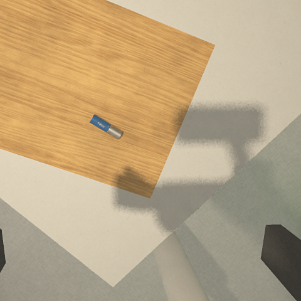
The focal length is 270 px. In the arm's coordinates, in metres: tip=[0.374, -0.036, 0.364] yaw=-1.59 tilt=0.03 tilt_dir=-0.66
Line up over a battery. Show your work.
Battery: pixel (106, 127)
Spot straight below the gripper: (111, 129)
Offset right in the image ≈ -0.007 m
Offset up in the image ≈ 0.004 m
Image right, in the arm's axes = (cos(yaw), sin(yaw)) = (cos(-1.59), sin(-1.59)) = (-0.019, -1.000)
Image up, in the arm's axes = (-sin(yaw), cos(yaw)) = (1.000, -0.019)
Move = offset right * image right + offset up * image up = -0.007 * (-0.019, -1.000) + 0.004 * (1.000, -0.019) = (0.004, 0.007) m
New position = tip + move = (0.374, -0.036) + (0.004, 0.007) = (0.378, -0.029) m
Length of the move = sqrt(0.004^2 + 0.007^2) = 0.008 m
Lined up before moving (within 0.02 m)? 0.008 < 0.02, so yes
